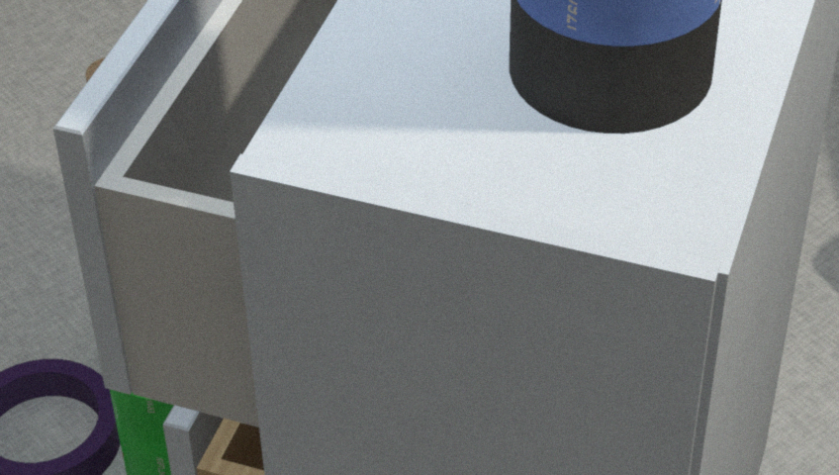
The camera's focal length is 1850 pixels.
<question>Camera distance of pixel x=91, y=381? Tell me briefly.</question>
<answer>The depth of pixel x=91, y=381 is 120.8 centimeters.</answer>
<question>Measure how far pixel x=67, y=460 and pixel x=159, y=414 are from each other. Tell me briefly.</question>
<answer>The Euclidean distance from pixel x=67, y=460 to pixel x=159, y=414 measures 12.4 centimeters.</answer>
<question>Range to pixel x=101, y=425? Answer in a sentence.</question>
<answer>From where the picture was taken, pixel x=101, y=425 is about 118.1 centimeters away.</answer>
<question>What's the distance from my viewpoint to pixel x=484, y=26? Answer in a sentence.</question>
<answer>The distance from the camera to pixel x=484, y=26 comes out to 71.0 centimeters.</answer>
